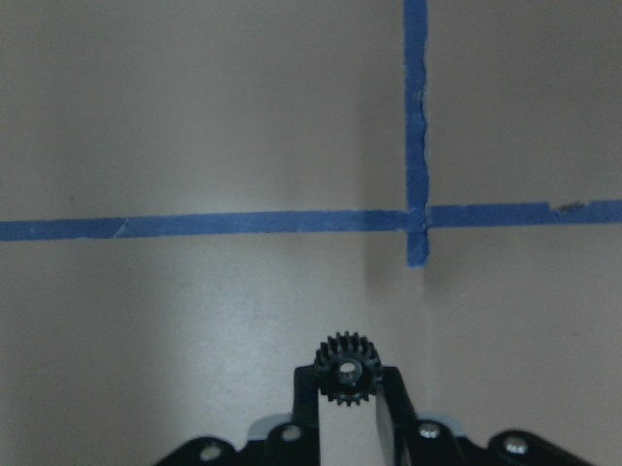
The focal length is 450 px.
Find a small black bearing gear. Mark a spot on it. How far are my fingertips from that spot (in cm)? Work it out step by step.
Where the fingertips would meet: at (346, 395), depth ≈ 16.0 cm
Small black bearing gear: at (348, 368), depth ≈ 16.2 cm
Ahead = object depth − fingertip depth = 16.2 − 16.0 = 0.2 cm
Right of the fingertips ≈ 0.1 cm
Down from the fingertips ≈ -0.9 cm
Straight-line distance = √(ahead² + right² + down²) = √(0.2² + 0.1² + (-0.9)²) = 0.9 cm
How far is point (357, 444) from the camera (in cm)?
21.8
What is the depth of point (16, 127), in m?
0.217
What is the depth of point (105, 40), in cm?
20.5
